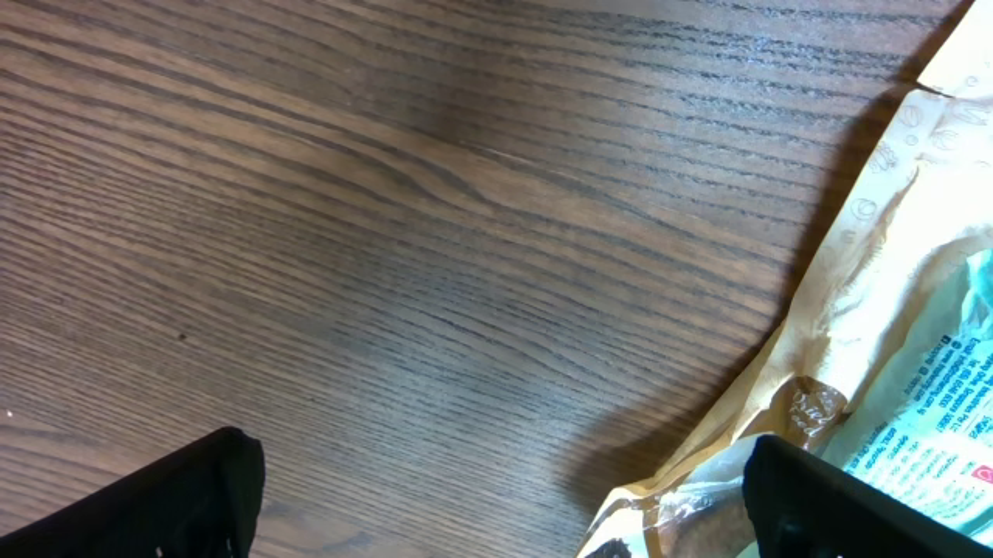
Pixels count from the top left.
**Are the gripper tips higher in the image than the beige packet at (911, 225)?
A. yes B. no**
B

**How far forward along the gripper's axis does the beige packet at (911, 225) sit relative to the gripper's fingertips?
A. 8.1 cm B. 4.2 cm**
B

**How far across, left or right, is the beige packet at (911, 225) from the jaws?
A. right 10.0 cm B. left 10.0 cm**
A

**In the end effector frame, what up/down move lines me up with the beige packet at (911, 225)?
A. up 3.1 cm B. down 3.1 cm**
A

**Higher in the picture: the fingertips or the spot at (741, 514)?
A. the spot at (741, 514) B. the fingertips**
B

